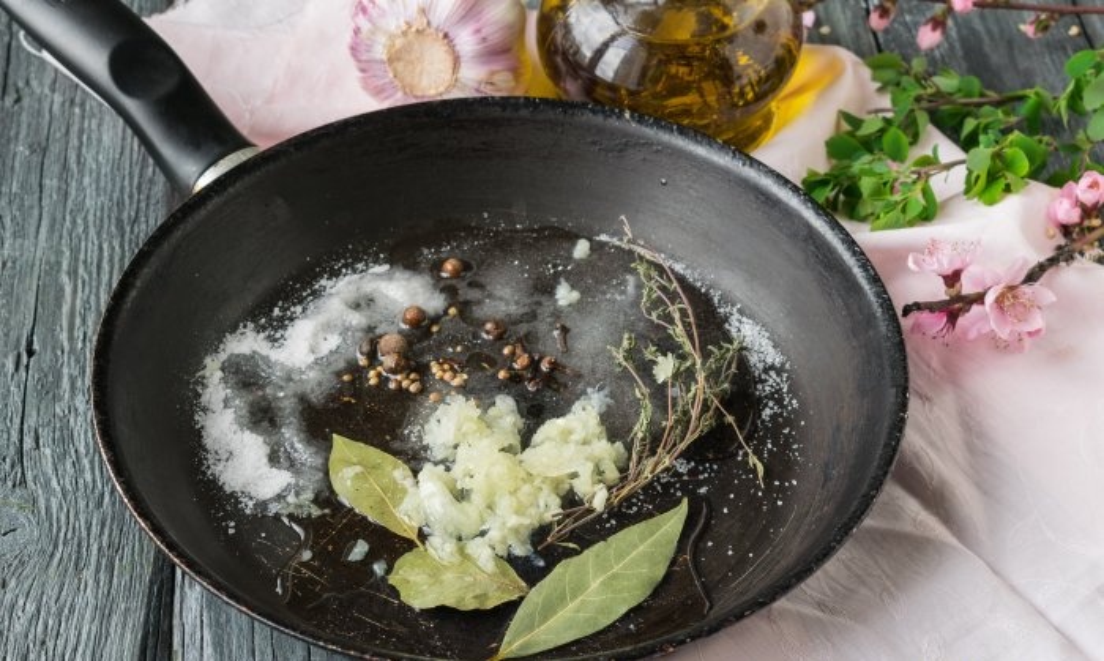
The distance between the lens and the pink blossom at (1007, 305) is 57.1 cm.
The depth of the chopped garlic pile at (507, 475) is 54.2 cm.
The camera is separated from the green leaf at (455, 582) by 52.0 cm.
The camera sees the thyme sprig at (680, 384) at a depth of 57.8 cm.
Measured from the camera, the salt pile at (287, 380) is 58.2 cm away.
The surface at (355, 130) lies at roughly 61.2 cm from the camera.
